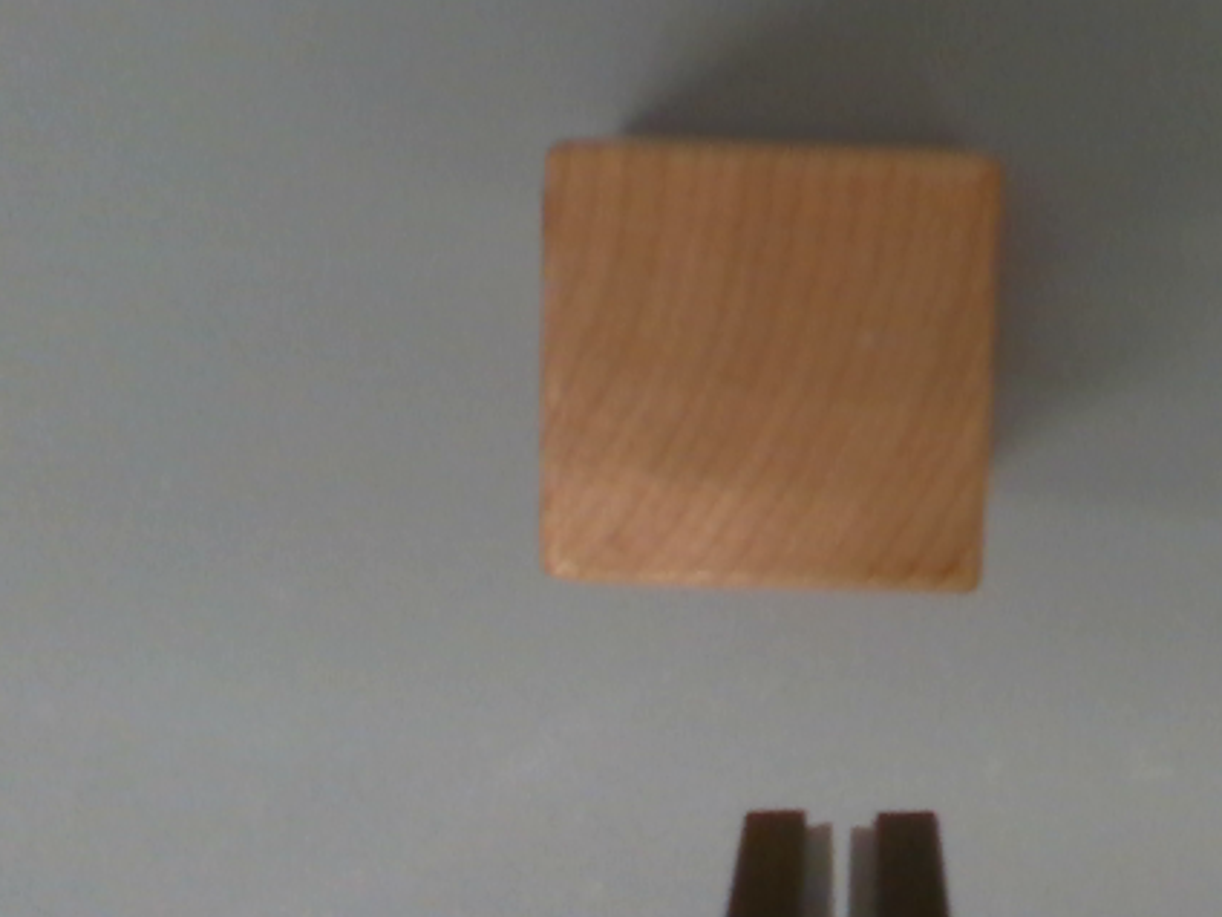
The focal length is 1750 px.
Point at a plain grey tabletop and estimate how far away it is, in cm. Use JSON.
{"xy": [226, 258], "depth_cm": 21.2}
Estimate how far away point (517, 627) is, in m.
0.22
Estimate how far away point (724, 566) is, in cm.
17.2
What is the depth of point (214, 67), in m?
0.21
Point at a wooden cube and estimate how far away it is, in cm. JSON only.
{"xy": [768, 364], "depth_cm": 17.0}
